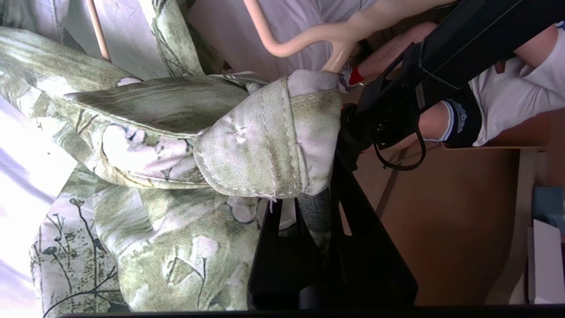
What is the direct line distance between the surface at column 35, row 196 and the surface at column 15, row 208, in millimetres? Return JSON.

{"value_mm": 17}

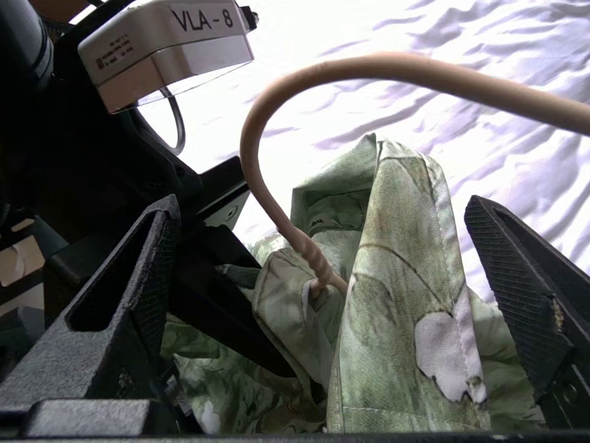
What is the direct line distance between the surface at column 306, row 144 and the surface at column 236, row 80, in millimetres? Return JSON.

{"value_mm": 149}

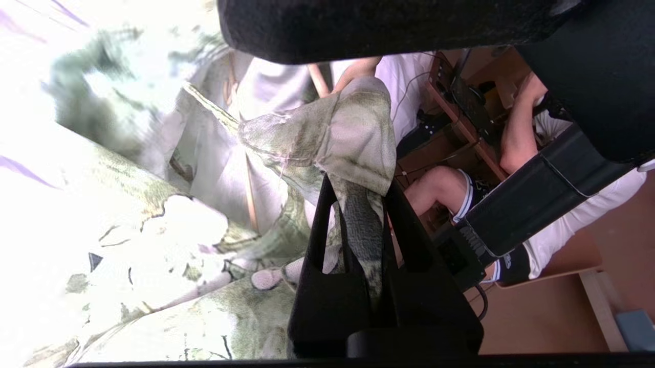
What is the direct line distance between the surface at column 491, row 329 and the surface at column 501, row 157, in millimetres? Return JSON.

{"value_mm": 741}

